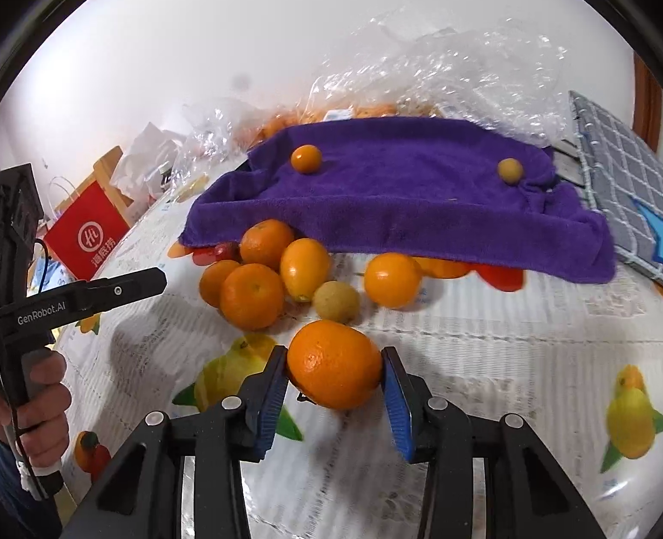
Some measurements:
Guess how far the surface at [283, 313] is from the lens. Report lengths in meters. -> 0.167 meters
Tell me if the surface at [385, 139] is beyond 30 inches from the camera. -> no
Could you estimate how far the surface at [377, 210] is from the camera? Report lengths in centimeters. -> 16.6 centimeters
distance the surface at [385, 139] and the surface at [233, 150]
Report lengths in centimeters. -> 23.9 centimeters
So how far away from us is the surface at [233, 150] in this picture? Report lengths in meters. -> 0.378 meters
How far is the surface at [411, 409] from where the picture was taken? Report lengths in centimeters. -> 7.1 centimeters
